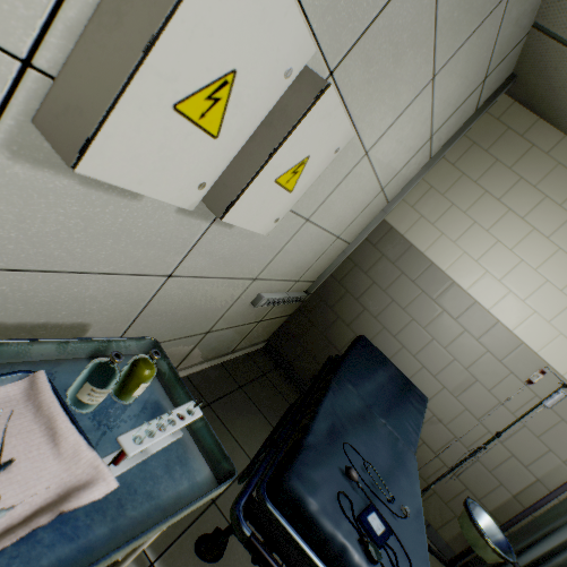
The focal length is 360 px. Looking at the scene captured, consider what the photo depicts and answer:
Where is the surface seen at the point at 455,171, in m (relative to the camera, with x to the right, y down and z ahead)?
(1.56, -1.02, 3.34)

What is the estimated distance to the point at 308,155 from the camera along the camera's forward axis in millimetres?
1224

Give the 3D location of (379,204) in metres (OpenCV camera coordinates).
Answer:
(0.80, -0.66, 3.05)

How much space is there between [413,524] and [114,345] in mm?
1541

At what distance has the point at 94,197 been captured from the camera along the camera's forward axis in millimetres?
938

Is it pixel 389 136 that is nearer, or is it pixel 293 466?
pixel 293 466

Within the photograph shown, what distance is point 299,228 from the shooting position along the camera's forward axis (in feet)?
7.04

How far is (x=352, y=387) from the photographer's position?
248cm

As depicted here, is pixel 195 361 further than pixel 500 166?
No

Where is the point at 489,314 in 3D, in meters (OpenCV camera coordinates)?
(1.81, 0.27, 3.23)

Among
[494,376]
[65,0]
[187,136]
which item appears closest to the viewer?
[65,0]

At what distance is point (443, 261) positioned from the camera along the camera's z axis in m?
3.37

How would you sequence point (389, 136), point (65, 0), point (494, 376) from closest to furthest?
point (65, 0)
point (389, 136)
point (494, 376)

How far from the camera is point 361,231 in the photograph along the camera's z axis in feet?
10.9

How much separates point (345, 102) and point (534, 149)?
254 centimetres

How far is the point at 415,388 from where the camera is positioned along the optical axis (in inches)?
116

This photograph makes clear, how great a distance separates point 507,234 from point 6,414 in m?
3.58

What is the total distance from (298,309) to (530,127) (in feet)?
8.62

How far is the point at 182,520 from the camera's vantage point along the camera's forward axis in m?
1.81

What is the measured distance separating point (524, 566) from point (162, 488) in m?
3.06

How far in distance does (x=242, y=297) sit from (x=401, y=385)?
1469 millimetres

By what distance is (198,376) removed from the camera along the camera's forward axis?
2.79 metres

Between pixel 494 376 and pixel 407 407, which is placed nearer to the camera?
pixel 407 407
